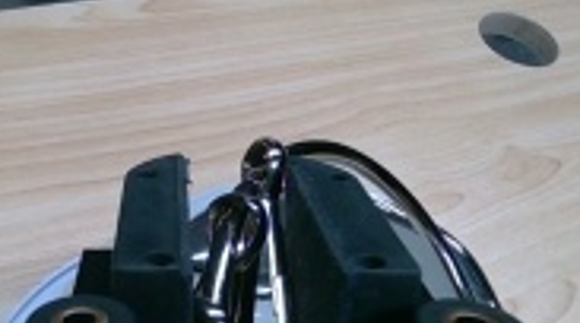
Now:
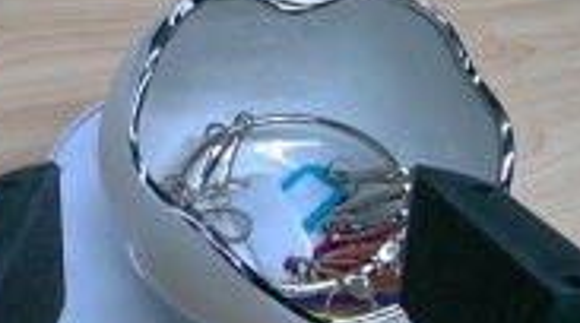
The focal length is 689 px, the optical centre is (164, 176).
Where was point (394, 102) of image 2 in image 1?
out of view
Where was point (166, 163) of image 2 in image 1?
out of view
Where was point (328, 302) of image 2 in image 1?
out of view
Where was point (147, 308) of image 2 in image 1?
out of view
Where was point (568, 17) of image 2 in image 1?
out of view
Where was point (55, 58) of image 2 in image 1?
out of view
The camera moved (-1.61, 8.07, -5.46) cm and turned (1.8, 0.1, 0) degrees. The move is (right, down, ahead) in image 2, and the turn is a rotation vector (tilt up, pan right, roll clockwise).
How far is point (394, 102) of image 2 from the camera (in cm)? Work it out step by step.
Match in image 1: out of view, so can't triangulate
Depth: about 26.6 cm
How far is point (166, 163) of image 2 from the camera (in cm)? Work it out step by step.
Match in image 1: out of view, so can't triangulate
Depth: about 26.8 cm
